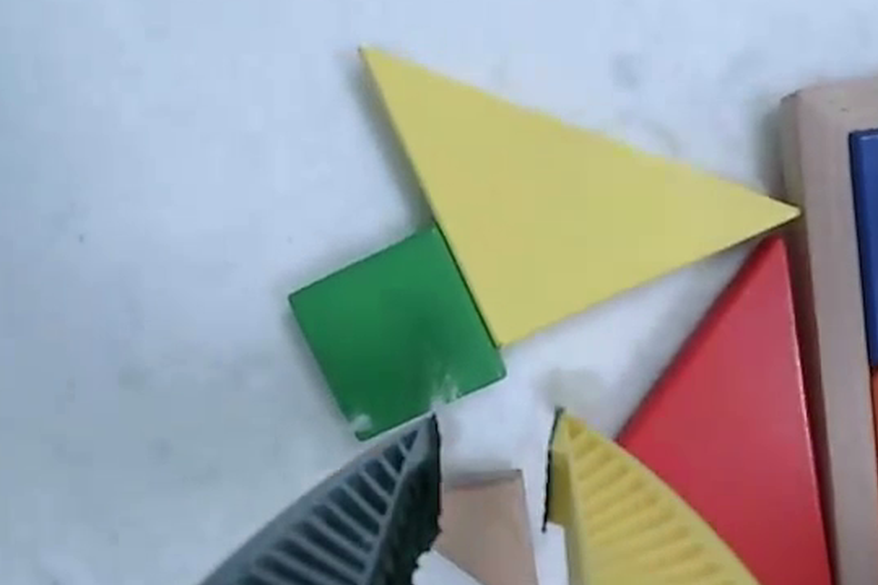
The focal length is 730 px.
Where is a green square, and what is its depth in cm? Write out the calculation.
Location: (394, 330)
Opposite edges: (322, 373), (472, 298)
Apparent size = sqrt((472 - 322)**2 + (373 - 298)**2) = 168 px
Actual size ~ 3.6 cm
Distance from the camera = focal length * actual size / apparent size = 730 * 3.6 / 168 = 15.6 cm
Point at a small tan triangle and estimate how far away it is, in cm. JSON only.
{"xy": [491, 541], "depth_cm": 16.6}
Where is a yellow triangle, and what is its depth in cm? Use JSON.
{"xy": [566, 210], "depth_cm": 15.5}
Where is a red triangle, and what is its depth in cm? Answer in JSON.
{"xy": [743, 428], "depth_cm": 15.6}
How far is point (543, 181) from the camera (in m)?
0.155
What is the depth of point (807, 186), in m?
0.156
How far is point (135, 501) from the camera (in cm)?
17.0
